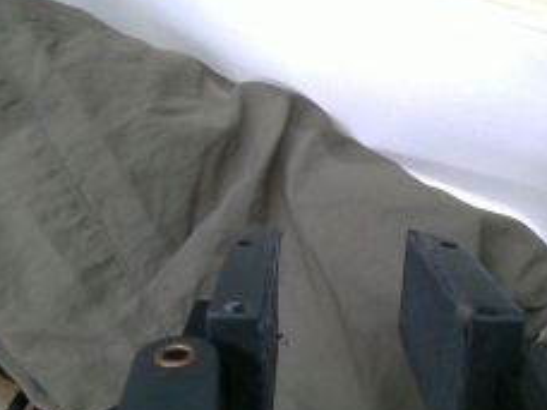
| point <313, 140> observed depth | 21.7 centimetres |
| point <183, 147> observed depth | 20.5 centimetres |
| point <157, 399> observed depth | 6.3 centimetres |
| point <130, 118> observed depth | 20.6 centimetres |
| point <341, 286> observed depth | 16.0 centimetres |
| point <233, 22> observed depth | 23.8 centimetres |
